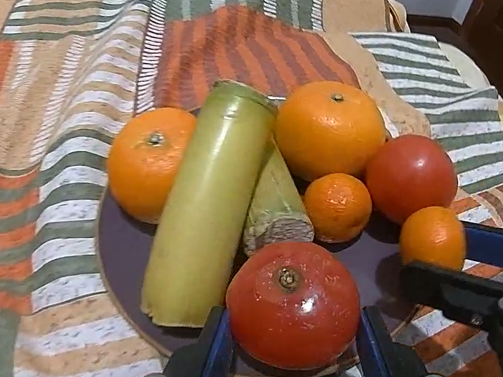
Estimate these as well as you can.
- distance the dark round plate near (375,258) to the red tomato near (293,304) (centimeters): 9.7
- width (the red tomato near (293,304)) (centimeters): 4.4
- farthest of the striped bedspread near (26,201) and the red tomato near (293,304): striped bedspread
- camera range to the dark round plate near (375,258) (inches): 7.5
